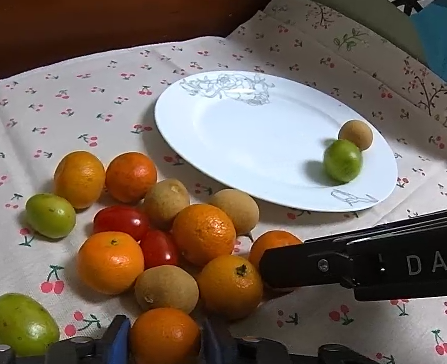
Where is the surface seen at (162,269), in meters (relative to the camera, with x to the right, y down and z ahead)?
(-0.028, 0.040, 0.167)

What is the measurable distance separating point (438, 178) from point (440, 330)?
17.7 cm

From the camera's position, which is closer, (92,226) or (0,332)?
(0,332)

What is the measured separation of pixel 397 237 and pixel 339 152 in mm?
171

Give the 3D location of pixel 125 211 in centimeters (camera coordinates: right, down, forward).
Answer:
(-5.4, 1.6, 19.9)

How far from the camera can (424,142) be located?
1.186 feet

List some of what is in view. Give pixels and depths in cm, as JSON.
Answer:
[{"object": "white plate", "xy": [239, 138], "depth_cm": 29.8}, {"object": "loose green fruit", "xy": [21, 323], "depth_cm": 13.0}, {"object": "longan", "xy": [355, 134], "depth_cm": 30.0}]

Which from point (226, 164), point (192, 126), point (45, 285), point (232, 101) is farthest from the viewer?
point (232, 101)

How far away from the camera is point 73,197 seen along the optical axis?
20.1 centimetres

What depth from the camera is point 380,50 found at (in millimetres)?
381

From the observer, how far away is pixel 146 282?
162 mm

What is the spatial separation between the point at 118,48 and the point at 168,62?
8.5 centimetres

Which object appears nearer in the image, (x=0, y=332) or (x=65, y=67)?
(x=0, y=332)

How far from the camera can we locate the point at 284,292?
0.623 ft

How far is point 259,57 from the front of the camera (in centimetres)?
46.5

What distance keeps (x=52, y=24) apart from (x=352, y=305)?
0.406 m

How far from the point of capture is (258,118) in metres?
0.329

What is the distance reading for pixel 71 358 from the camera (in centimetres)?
8.1
